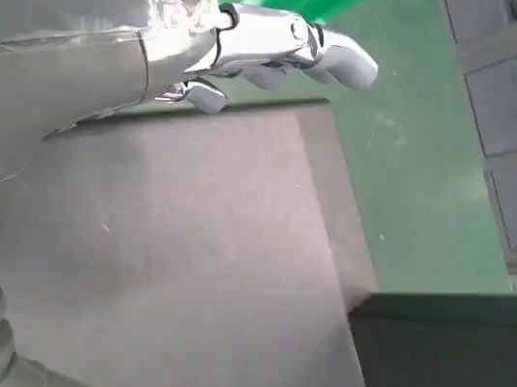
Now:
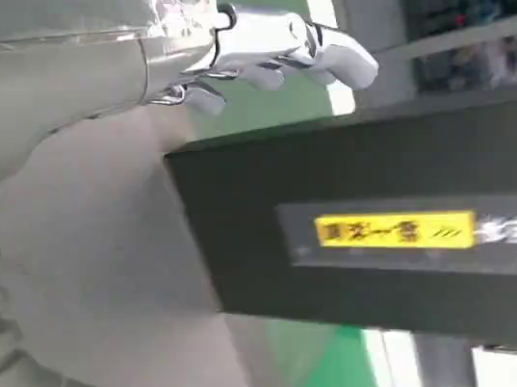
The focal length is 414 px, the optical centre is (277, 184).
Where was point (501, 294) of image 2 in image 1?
out of view
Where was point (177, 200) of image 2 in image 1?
[357, 367]
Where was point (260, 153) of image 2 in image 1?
[488, 339]
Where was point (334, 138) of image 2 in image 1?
out of view
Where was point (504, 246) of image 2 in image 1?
out of view
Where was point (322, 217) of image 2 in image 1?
out of view
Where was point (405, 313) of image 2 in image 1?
out of view
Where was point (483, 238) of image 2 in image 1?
out of view
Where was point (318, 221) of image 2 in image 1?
out of view
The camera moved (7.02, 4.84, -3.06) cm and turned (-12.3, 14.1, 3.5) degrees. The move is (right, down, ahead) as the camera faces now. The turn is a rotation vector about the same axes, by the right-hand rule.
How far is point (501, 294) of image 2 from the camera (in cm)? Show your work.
Match in image 1: out of view, so can't triangulate
Estimated depth ≈ 24.2 cm
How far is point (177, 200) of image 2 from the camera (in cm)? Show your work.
Match in image 1: (357, 367)
Lens distortion: small
Without the rotation = (357, 367) rotated by (12.3, -14.1, -3.5) degrees = (259, 264)
Shift in x = 259 - 177 = 82 px
Pixels from centre = 259 - 277 = -18 px
Depth = (focal length × move right - pixels from centre × move ahead) / shift = (414 × 7.02 - (-18) × (-3.06)) / 82 = (2906.28 - 55.08) / 82 = 2851.2 / 82 = 34.8 cm
